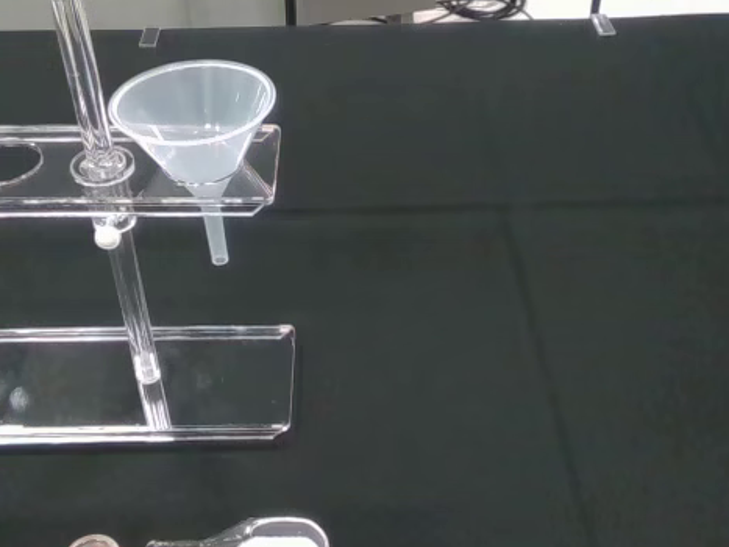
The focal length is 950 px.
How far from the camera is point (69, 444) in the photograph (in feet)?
2.017

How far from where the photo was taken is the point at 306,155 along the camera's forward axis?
856mm

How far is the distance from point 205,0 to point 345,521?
1.231 m

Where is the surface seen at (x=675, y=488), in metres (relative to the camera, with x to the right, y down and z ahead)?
(0.189, 0.131, 0.592)

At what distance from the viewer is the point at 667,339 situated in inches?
26.95

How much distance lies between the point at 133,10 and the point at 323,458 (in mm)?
1179

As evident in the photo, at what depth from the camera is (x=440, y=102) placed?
0.923 m

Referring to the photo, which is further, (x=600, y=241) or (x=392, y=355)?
(x=600, y=241)

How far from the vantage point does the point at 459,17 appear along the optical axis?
7.405ft

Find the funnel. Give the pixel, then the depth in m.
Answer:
[194,125], 0.540 m

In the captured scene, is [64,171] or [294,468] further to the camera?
[294,468]

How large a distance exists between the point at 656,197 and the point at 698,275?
0.099m

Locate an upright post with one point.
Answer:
(83, 82)

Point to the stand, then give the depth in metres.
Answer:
(66,386), 0.649 metres

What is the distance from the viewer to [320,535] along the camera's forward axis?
56.0cm

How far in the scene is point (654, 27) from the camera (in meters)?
1.034

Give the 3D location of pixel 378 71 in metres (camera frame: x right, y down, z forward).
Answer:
(0.014, -0.206, 0.966)

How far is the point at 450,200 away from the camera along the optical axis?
80.5 centimetres

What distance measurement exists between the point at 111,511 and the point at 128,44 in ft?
1.922

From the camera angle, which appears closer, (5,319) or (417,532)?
(417,532)
